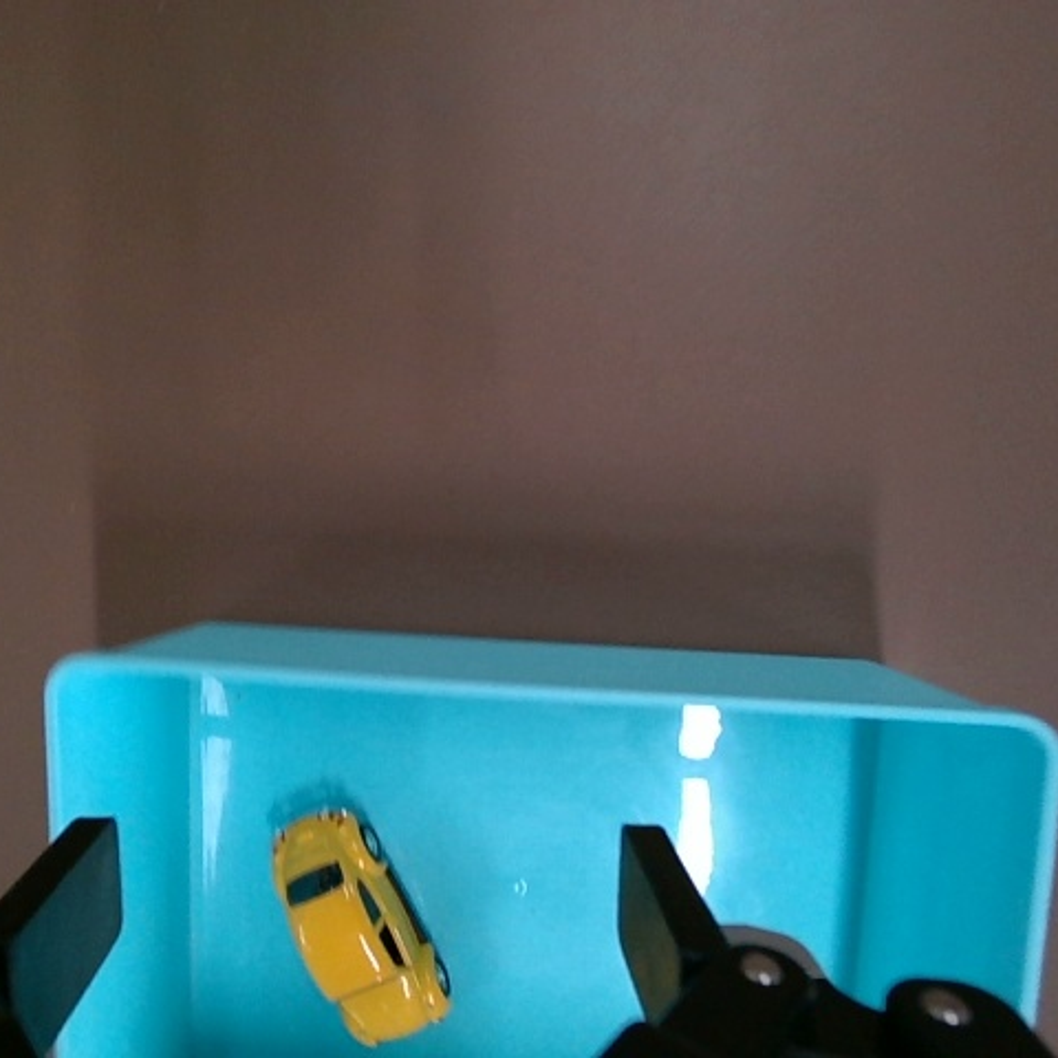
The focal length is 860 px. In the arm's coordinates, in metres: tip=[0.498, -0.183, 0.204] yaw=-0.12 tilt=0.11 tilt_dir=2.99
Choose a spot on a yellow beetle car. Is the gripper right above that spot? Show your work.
Yellow beetle car: at (362, 937)
Spot straight below the gripper: (444, 651)
Error right in the image ≈ -0.039 m
Error up in the image ≈ -0.130 m
Image right, in the arm's axes = (cos(yaw), sin(yaw)) = (cos(-0.12), sin(-0.12)) = (0.993, -0.120)
Image up, in the arm's axes = (-sin(yaw), cos(yaw)) = (0.120, 0.993)
Move = error right · image right + error up · image up = -0.039 · (0.993, -0.120) + (-0.130) · (0.120, 0.993) = (-0.054, -0.124) m
Target = tip + move = (0.498, -0.183) + (-0.054, -0.124) = (0.444, -0.307) m
Distance to move = √((-0.054)² + (-0.124)²) = 0.135 m
Lined up (within 0.02 m)? 0.135 ≥ 0.02, so no
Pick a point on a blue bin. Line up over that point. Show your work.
Blue bin: at (851, 810)
Spot straight below the gripper: (444, 651)
Error right in the image ≈ 0.169 m
Error up in the image ≈ -0.083 m
Image right, in the arm's axes = (cos(yaw), sin(yaw)) = (cos(-0.12), sin(-0.12)) = (0.993, -0.120)
Image up, in the arm's axes = (-sin(yaw), cos(yaw)) = (0.120, 0.993)
Move = error right · image right + error up · image up = 0.169 · (0.993, -0.120) + (-0.083) · (0.120, 0.993) = (0.158, -0.103) m
Target = tip + move = (0.498, -0.183) + (0.158, -0.103) = (0.656, -0.286) m
Distance to move = √(0.158² + (-0.103)²) = 0.189 m
Lined up to begin with (within 0.02 m)? 0.189 ≥ 0.02, so no
